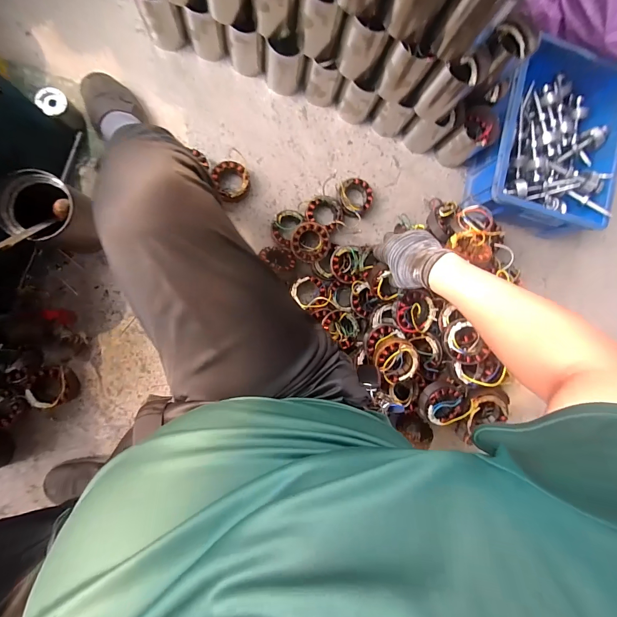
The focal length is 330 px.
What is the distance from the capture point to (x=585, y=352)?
32.5 centimetres

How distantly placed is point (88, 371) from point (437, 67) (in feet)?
3.071

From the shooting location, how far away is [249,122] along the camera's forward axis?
2.538ft

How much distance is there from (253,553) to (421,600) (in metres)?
0.100

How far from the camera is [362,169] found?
821 mm

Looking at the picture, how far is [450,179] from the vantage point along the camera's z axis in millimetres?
848

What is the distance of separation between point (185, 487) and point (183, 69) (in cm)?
86.4

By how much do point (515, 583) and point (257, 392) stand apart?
284mm

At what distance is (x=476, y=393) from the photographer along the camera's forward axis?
70.1cm

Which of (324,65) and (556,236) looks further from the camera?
(556,236)

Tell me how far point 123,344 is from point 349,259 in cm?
54.4

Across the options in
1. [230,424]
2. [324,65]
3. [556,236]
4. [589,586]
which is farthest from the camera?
[556,236]

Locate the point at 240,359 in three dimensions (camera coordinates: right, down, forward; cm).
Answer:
(-7.6, 5.5, 37.5)

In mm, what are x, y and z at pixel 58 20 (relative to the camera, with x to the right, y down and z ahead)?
(-543, -627, 709)

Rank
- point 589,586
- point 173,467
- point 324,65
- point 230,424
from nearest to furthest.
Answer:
point 589,586 < point 173,467 < point 230,424 < point 324,65

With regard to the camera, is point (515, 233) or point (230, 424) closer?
point (230, 424)

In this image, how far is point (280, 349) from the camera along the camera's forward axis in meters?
0.383

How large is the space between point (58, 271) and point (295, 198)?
54.4 centimetres

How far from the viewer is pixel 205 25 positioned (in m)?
0.669

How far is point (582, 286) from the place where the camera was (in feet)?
3.151

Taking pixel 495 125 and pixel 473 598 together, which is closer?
pixel 473 598

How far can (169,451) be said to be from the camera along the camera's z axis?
0.288 metres

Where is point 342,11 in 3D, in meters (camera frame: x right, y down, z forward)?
(0.061, -0.529, 0.570)
